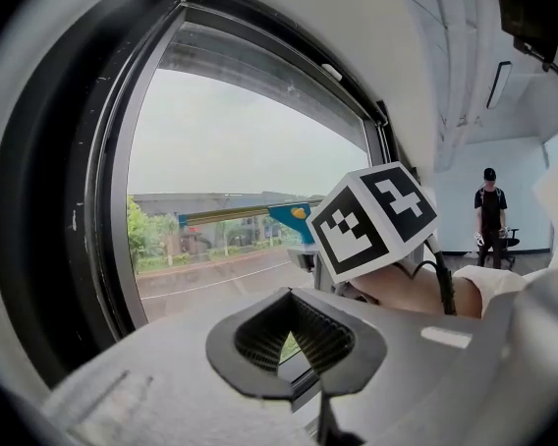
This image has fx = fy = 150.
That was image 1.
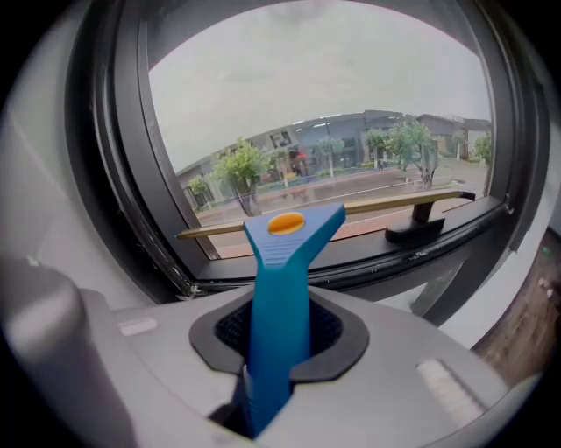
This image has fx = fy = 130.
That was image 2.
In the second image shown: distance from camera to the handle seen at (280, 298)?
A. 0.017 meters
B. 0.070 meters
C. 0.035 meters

B

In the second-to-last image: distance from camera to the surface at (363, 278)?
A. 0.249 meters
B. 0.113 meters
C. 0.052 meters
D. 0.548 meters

B

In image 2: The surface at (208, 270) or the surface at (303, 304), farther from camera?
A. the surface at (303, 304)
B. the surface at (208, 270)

B

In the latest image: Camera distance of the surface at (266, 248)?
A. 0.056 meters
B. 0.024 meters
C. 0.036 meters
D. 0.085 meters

D

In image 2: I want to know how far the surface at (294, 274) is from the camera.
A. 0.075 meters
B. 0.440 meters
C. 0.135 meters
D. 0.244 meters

A

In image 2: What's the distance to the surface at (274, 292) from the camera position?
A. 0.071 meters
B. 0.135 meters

A

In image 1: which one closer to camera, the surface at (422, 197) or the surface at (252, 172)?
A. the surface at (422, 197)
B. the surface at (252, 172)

A

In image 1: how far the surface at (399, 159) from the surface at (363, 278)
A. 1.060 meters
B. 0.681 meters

B

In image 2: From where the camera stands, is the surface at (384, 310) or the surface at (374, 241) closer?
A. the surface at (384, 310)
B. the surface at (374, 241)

A

